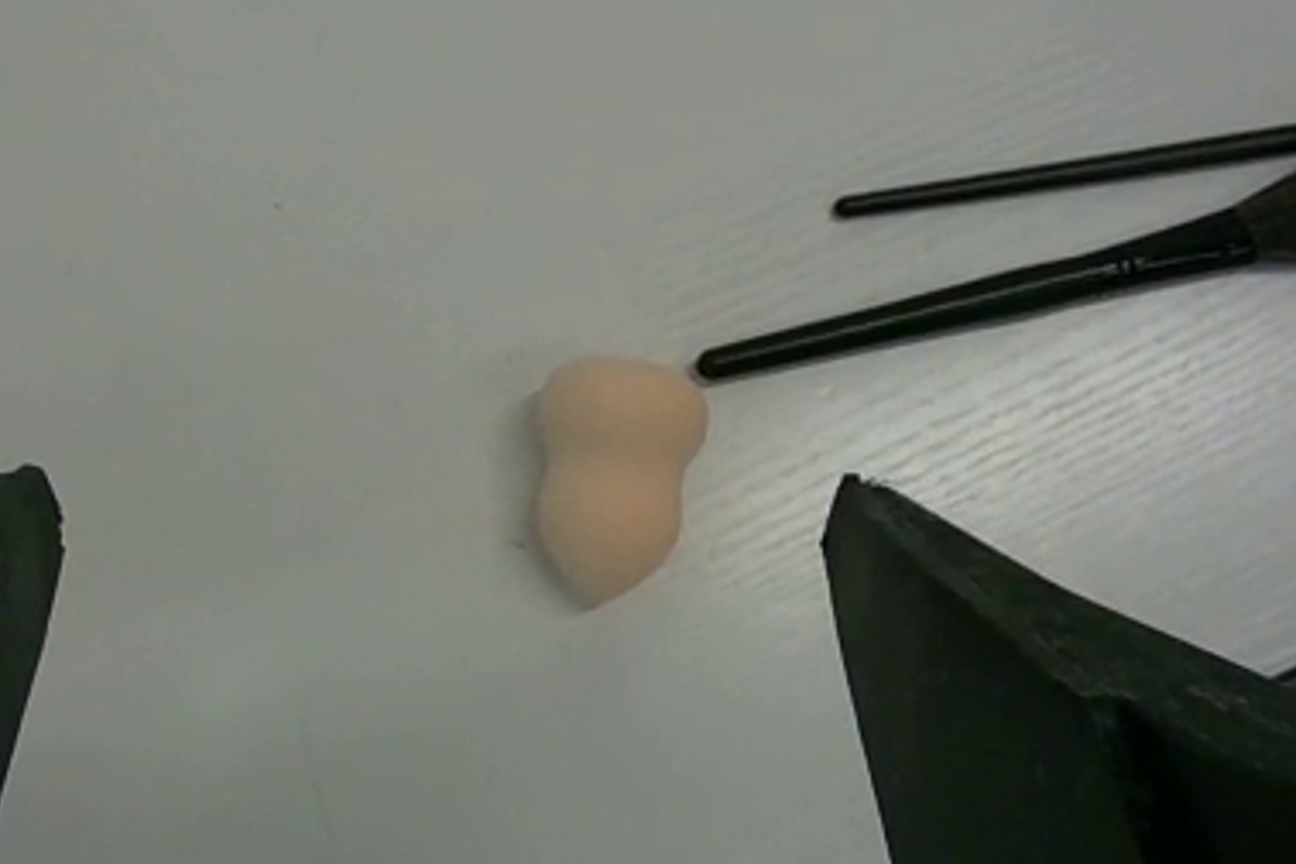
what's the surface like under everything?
It's a plain whitish-grey surface with a faint ridged grain that shows where the light reflects.
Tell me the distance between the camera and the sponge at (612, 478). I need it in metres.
0.305 m.
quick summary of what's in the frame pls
A peach-coloured makeup sponge and two black-handled tools, at least one a brush, lie on a pale surface between two dark gripper fingers.
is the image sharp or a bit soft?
It's a bit soft, with fine detail slightly blurred.
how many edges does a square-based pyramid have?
A square-based pyramid has 8 edges.
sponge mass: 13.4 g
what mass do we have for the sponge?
The sponge's mass is given as 13.4 g.
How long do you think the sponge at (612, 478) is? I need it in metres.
0.055 m.
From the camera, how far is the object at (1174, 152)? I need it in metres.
0.341 m.
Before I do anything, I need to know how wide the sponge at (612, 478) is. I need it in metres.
0.034 m.
